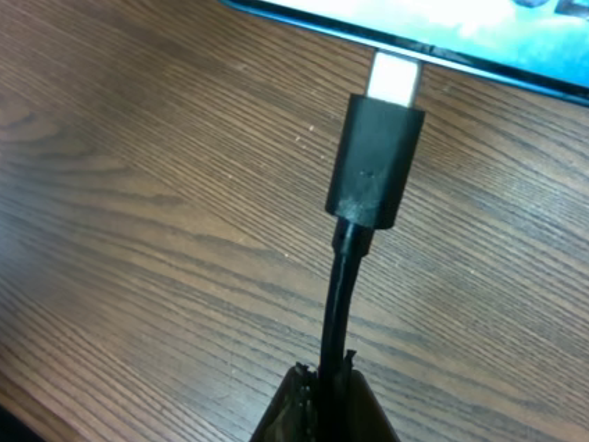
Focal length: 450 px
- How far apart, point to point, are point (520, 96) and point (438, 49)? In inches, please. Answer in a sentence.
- The Euclidean distance from point (520, 96) to point (438, 49) measures 8.4 inches.
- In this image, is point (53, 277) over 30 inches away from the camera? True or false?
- False.
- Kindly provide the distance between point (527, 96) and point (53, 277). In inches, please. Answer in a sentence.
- Point (53, 277) lies at a distance from point (527, 96) of about 13.4 inches.
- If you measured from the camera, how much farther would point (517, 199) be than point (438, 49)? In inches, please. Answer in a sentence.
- Behind point (438, 49), at a greater camera distance, sits point (517, 199), by 7.0 inches.
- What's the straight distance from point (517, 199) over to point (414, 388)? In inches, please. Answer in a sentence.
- Point (517, 199) and point (414, 388) are 4.9 inches apart.
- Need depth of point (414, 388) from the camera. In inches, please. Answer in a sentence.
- Point (414, 388) appears at a camera distance of 10.1 inches.
